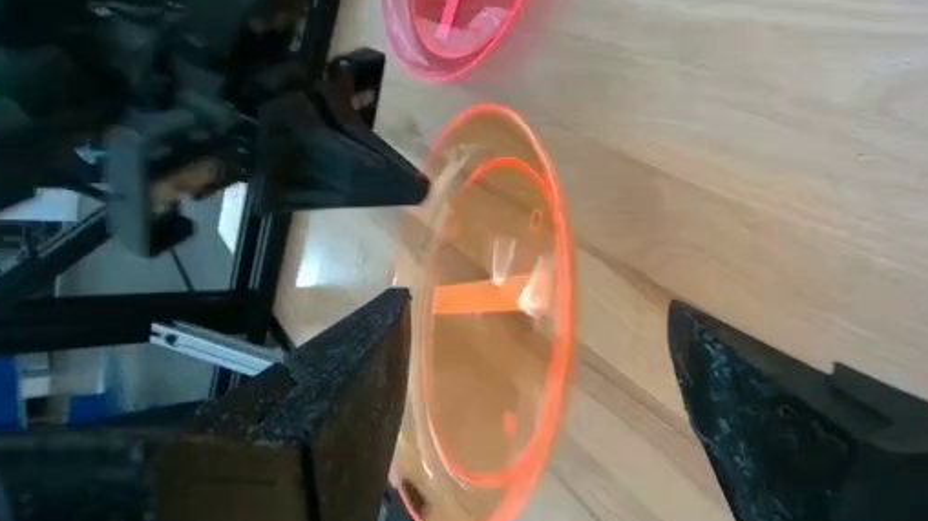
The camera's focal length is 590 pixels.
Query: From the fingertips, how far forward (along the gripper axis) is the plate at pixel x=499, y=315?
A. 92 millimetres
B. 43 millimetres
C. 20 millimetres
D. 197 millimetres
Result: D
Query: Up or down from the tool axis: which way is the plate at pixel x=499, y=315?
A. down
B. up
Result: A
